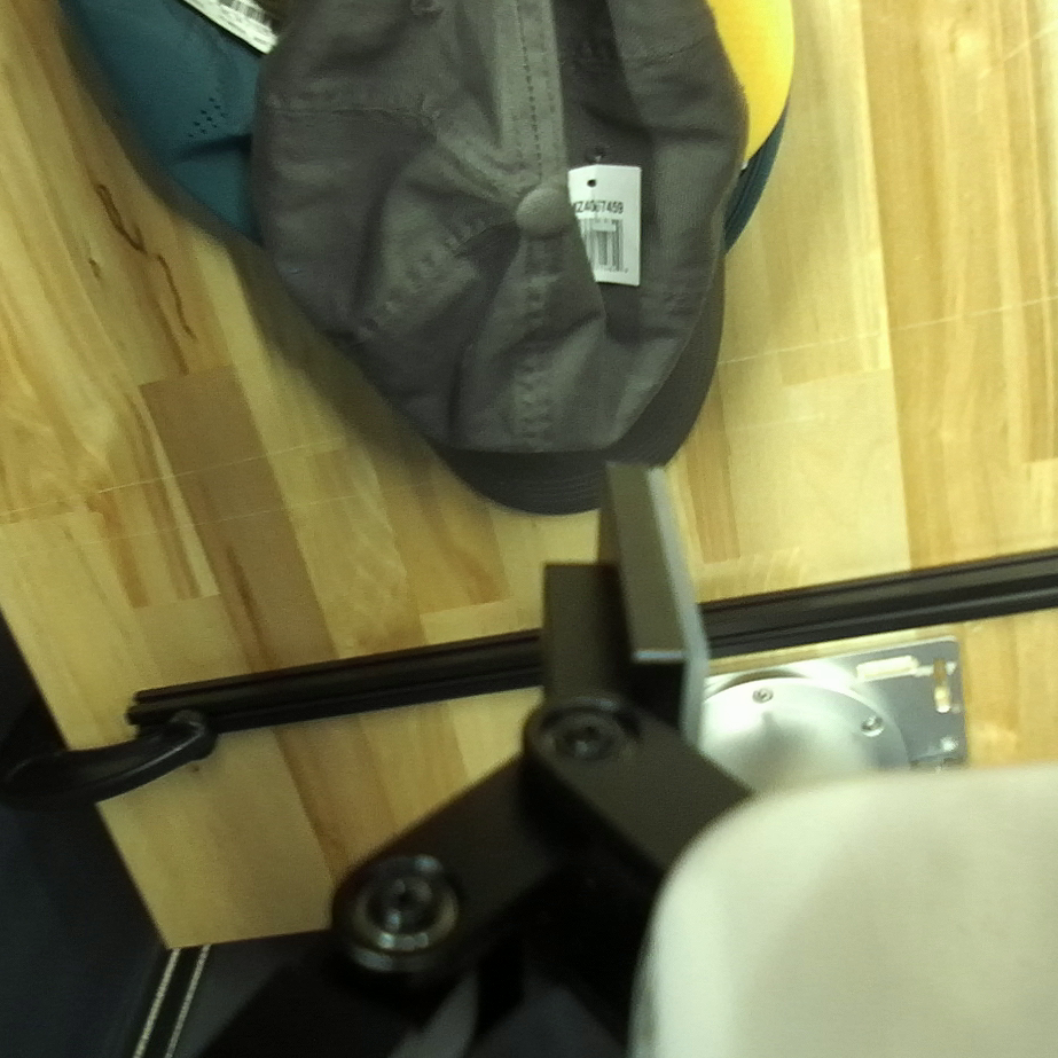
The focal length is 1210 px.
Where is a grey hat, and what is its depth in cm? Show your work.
Pixel: (476, 234)
Edge pixels: (260, 226), (721, 226)
Size in the image = 721 - 260 = 461 px
Real size ~ 14.9 cm
Distance = focal length * real size / size in the image = 1210 * 14.9 / 461 = 39.1 cm
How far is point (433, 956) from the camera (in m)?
0.090
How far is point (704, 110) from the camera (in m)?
0.362
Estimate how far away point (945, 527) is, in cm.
54.0
